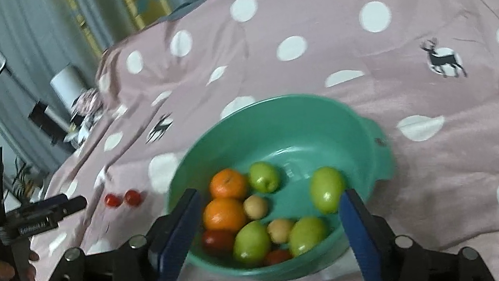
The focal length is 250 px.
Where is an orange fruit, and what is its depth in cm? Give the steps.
Location: (228, 183)
Endpoints: (210, 182), (248, 184)
Size in pixels = √((248 − 210)² + (184 − 182)²) = 38 px
Physical size ≈ 4.5 cm
Distance = focal length × physical size ÷ size in pixels = 250 × 4.5 ÷ 38 = 29.6 cm
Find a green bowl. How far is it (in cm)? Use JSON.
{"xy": [297, 133], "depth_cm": 29.9}
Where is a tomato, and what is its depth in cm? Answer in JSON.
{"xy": [217, 241], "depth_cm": 20.9}
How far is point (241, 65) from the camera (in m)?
0.564
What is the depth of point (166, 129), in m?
0.498
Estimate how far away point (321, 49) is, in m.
0.498
